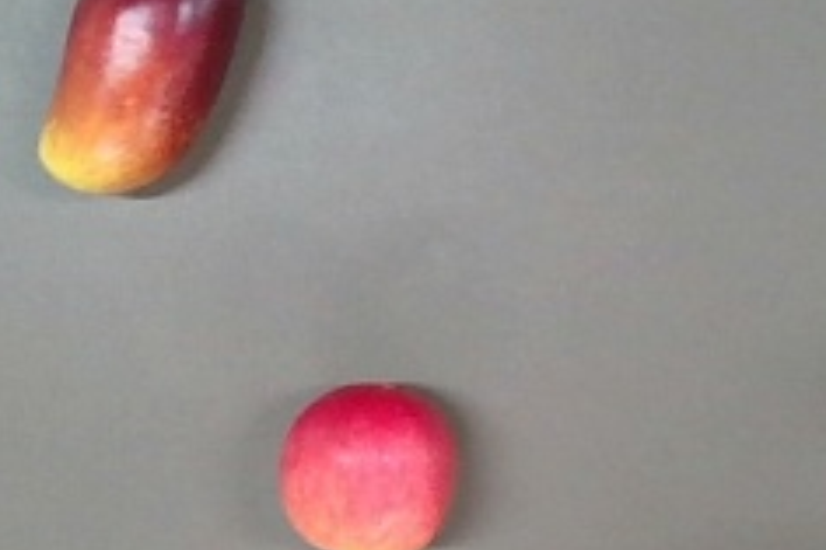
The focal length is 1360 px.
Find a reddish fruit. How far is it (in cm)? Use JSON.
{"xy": [155, 26], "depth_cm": 55.5}
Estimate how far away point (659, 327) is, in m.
0.616
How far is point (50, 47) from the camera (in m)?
0.614
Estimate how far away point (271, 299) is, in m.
0.627
